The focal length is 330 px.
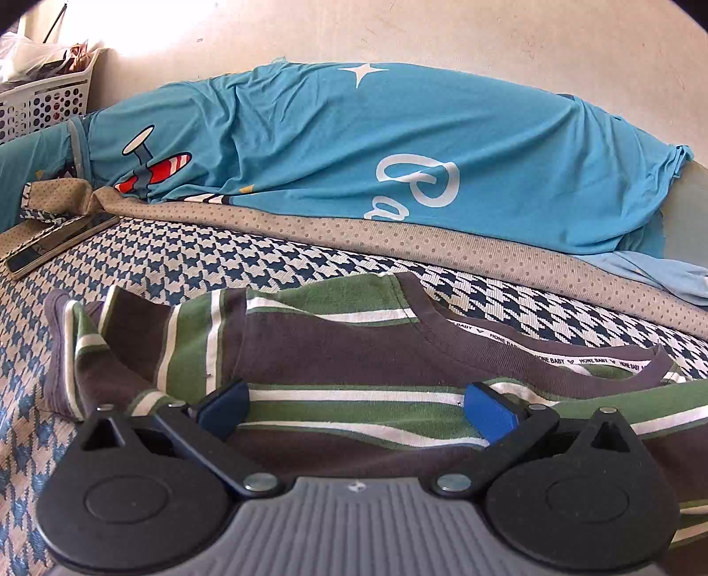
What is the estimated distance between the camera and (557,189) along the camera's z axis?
23.5 centimetres

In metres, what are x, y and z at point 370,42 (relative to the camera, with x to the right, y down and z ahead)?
(0.017, -0.317, 0.300)

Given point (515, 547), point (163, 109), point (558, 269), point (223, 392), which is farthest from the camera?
point (163, 109)

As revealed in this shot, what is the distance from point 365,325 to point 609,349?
16.3 cm

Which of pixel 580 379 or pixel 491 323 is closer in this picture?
pixel 580 379

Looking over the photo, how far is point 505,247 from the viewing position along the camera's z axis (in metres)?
0.246

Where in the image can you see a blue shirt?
[310,155]

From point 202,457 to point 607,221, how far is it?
320 millimetres

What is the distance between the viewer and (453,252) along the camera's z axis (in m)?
0.252

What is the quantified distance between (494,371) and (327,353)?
85 mm

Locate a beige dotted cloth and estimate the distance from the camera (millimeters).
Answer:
[354,235], 275 millimeters

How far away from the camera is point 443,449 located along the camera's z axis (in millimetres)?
110

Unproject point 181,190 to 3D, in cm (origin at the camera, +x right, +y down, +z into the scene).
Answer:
(-20.7, -13.9, 33.5)

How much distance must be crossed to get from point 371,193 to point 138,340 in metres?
0.222

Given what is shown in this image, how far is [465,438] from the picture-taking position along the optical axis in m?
0.116

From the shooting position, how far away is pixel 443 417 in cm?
13.4

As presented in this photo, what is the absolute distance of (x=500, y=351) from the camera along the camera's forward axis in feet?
0.524

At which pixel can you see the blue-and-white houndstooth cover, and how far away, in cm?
[177, 262], 24.7 cm

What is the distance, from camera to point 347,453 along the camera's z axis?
4.44 inches

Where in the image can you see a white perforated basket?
(44, 102)

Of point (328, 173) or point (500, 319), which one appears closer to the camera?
point (500, 319)
